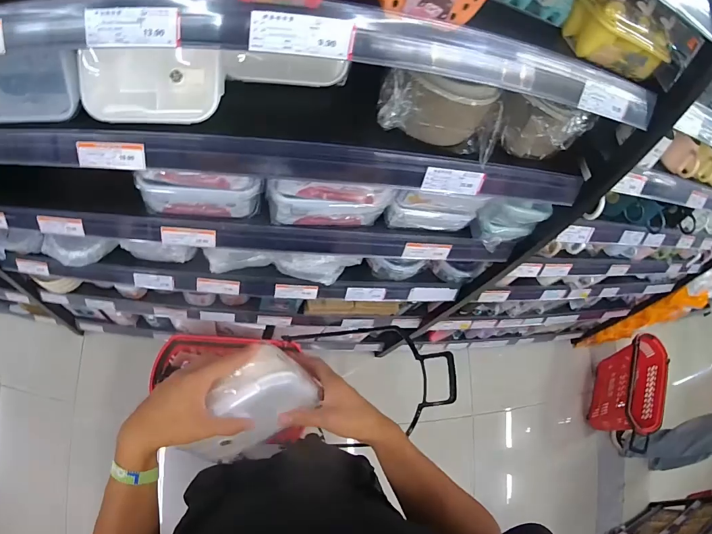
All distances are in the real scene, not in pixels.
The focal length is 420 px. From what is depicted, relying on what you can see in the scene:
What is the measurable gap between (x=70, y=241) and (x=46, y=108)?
43.2cm

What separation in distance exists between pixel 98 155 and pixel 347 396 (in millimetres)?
442

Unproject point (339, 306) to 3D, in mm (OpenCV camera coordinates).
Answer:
(-42, 107, 1126)

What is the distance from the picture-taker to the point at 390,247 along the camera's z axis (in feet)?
2.495

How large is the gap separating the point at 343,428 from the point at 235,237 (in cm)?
38.3

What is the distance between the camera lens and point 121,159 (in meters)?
0.452

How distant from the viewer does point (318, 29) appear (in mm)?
323

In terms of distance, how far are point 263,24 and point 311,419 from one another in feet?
1.412

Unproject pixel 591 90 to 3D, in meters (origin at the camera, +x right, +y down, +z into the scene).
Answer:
(0.301, -0.195, 0.414)

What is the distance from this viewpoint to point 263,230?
2.295 ft

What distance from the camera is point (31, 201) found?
2.362ft

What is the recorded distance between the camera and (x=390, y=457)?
18.87 inches

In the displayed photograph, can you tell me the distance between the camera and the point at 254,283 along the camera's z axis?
0.918m

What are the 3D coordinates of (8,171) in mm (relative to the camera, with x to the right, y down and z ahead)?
(-770, -192, 669)

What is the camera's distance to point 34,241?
0.717 m

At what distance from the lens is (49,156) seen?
42.5 centimetres
